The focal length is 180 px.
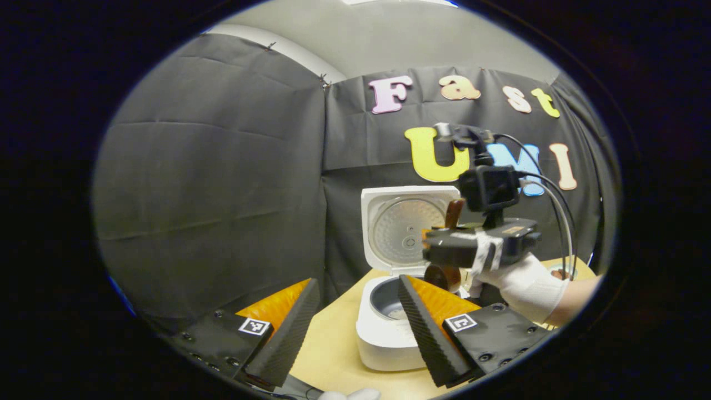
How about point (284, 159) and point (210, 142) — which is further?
point (284, 159)

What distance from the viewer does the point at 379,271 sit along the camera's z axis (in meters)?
0.79

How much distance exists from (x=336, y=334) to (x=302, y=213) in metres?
0.72

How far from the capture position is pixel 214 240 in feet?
1.65

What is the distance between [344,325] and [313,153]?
1.00 m

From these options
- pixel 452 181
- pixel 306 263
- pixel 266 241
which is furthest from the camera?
pixel 306 263

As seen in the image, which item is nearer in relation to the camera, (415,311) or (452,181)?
(415,311)

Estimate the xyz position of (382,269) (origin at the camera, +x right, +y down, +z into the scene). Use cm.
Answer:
(8.2, 22.8, 49.3)

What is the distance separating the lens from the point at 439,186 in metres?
0.42

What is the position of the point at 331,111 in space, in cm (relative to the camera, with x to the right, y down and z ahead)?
(-17.4, -74.0, 112.2)

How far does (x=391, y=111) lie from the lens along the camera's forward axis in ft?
3.16

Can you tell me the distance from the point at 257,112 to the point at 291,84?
15.73 inches

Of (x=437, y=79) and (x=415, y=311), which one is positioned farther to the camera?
(x=437, y=79)

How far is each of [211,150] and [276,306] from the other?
72.2 centimetres

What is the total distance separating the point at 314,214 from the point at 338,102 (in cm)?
92.5

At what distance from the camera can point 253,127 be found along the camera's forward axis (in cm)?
66.2

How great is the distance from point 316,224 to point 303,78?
3.769 feet

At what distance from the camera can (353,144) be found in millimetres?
1048

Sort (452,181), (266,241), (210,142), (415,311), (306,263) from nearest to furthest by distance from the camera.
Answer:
(415,311), (210,142), (266,241), (452,181), (306,263)

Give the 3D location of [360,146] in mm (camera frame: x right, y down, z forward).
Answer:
(29, -381, 1031)

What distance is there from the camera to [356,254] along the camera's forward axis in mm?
1039

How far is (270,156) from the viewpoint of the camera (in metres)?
0.76

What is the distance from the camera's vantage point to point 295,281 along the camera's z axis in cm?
82.5
